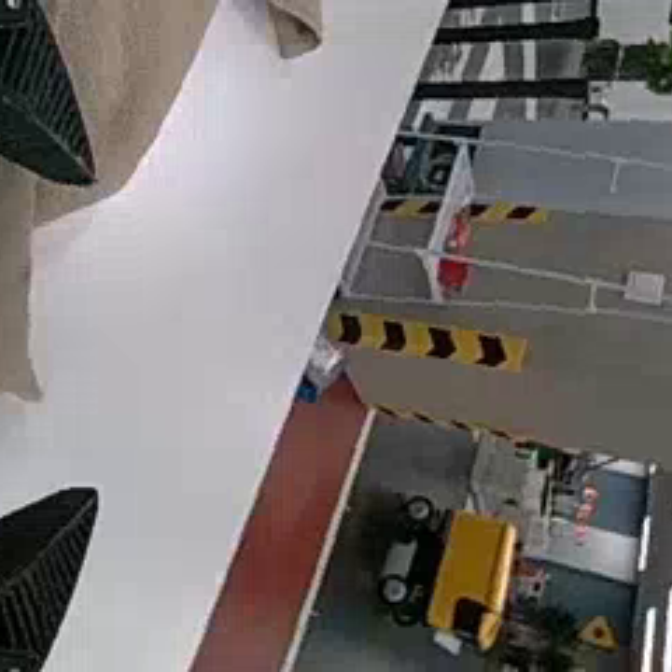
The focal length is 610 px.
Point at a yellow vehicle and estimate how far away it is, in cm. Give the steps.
Position in the image: (449, 558)
Opposite edges: (433, 626), (465, 513)
Size in pixels = sqrt((465 - 433)**2 + (626 - 513)**2) = 117 px
Actual size ~ 70.9 cm
Distance from the camera = focal length * actual size / size in pixels = 610 * 70.9 / 117 = 369.6 cm
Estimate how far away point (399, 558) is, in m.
4.105
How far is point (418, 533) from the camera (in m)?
4.294
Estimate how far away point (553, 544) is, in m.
12.876
